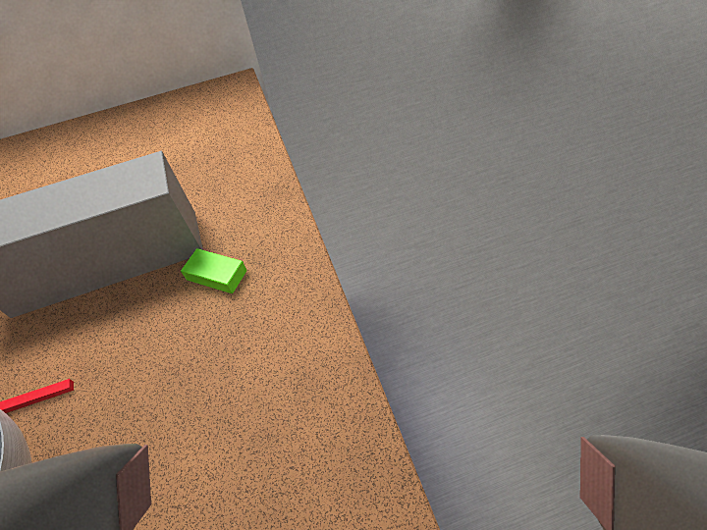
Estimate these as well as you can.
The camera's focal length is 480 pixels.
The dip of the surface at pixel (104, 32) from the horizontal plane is 90 degrees.
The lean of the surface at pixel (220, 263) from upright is 90 degrees.
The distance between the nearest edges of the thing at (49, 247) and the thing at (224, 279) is 0.005 meters.
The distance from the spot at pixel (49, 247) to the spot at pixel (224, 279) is 0.168 meters.
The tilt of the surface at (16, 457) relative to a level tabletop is 86 degrees.
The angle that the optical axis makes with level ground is 53 degrees.
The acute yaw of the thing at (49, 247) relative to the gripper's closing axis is 19 degrees.
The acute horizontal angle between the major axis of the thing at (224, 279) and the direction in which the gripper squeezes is 22 degrees.
